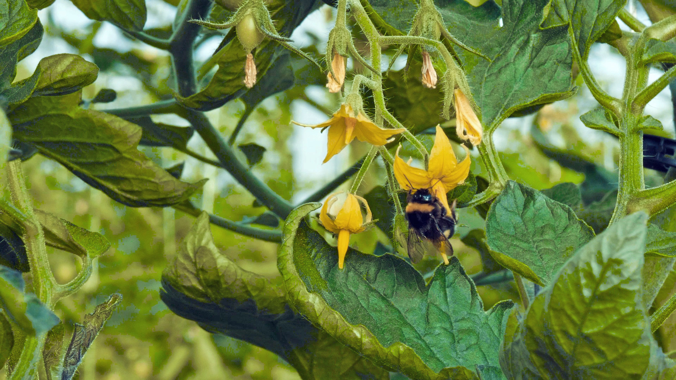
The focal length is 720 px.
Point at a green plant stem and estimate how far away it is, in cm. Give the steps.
Pixel: (31, 234)
Edge pixels: (11, 161), (50, 305)
Size in pixels = sqrt((50 - 11)^2 + (305 - 161)^2) = 149 px
Actual size ≈ 2.9 cm
Distance = focal length * actual size / size in pixels = 720 * 2.9 / 149 = 14.0 cm
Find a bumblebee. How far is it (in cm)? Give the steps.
Pixel: (429, 224)
Edge pixels: (423, 189), (445, 263)
Size in pixels = sqrt((445 - 423)^2 + (263 - 189)^2) = 77 px
Actual size ≈ 1.7 cm
Distance = focal length * actual size / size in pixels = 720 * 1.7 / 77 = 15.9 cm
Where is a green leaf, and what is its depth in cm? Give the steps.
Pixel: (390, 307)
Edge pixels: (279, 256), (496, 354)
Size in pixels = sqrt((496 - 279)^2 + (354 - 256)^2) = 238 px
Actual size ≈ 5.2 cm
Distance = focal length * actual size / size in pixels = 720 * 5.2 / 238 = 15.7 cm
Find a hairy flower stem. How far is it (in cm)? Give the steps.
Pixel: (363, 169)
Edge pixels: (351, 193), (375, 146)
Size in pixels = sqrt((375 - 351)^2 + (193 - 146)^2) = 53 px
Actual size ≈ 1.2 cm
Distance = focal length * actual size / size in pixels = 720 * 1.2 / 53 = 16.3 cm
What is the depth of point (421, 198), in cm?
15.9
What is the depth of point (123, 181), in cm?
20.5
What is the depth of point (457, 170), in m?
0.15
